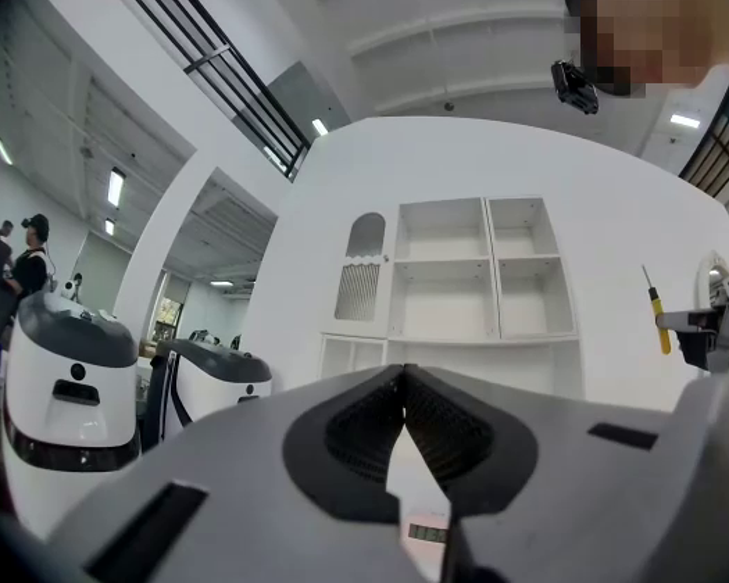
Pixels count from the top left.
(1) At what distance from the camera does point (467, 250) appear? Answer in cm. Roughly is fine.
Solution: roughly 98 cm
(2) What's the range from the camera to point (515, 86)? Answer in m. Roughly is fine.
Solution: roughly 2.41 m
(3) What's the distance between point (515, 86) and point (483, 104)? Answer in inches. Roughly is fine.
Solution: roughly 33 in
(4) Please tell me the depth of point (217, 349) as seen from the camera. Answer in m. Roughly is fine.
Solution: roughly 1.05 m
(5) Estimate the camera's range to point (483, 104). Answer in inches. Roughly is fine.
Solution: roughly 120 in
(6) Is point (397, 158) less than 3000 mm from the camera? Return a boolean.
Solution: true
